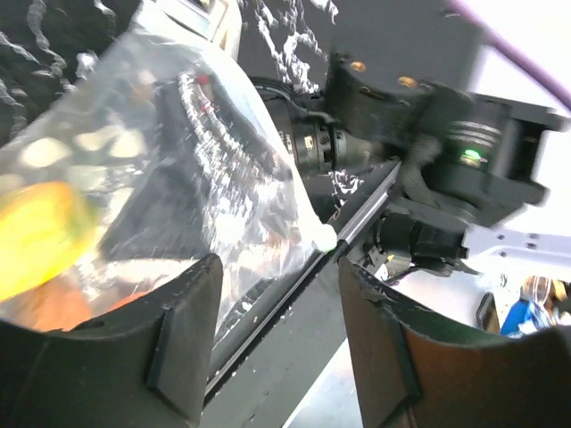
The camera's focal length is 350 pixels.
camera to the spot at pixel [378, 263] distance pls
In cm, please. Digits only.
52.6

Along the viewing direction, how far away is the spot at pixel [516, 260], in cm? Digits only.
35.3

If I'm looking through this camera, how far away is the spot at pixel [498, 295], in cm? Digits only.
82.6

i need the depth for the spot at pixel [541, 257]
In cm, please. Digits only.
33.7

